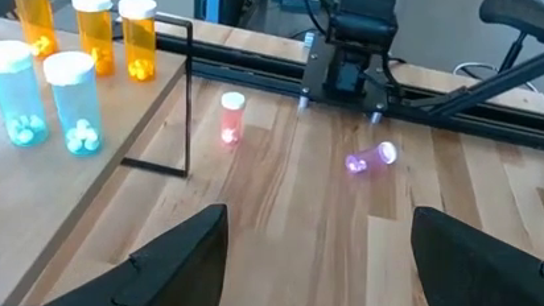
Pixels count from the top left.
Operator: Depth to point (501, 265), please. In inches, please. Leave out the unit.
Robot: 2.8
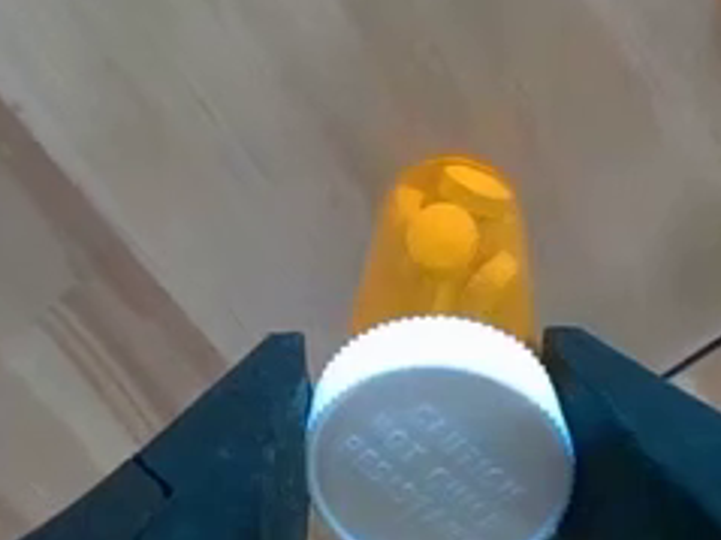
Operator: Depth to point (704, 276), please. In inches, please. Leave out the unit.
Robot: 6.4
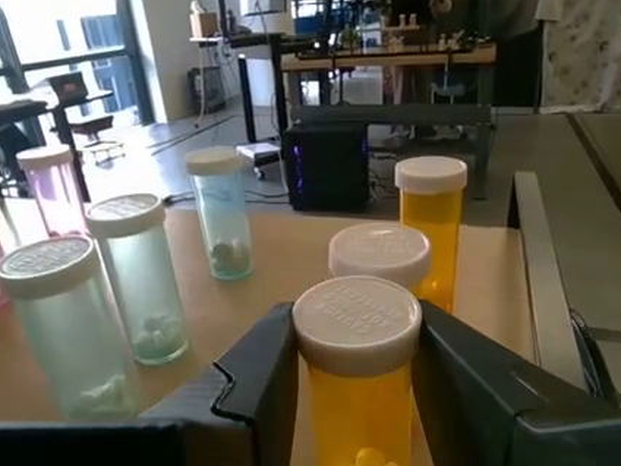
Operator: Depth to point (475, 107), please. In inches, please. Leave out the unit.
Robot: 110.2
